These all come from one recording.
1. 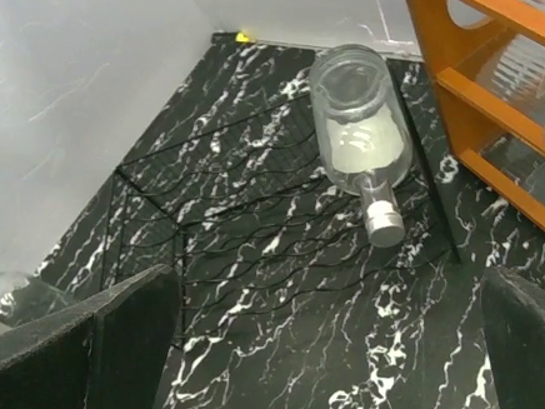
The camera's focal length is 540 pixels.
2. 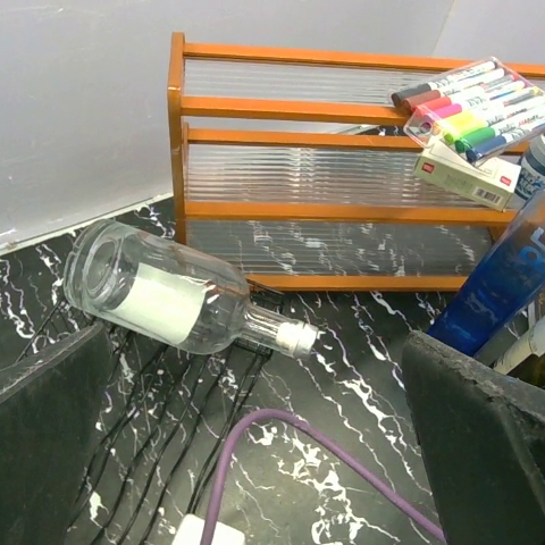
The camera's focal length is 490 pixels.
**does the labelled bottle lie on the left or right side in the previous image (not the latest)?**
right

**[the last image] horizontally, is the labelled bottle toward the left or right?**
left

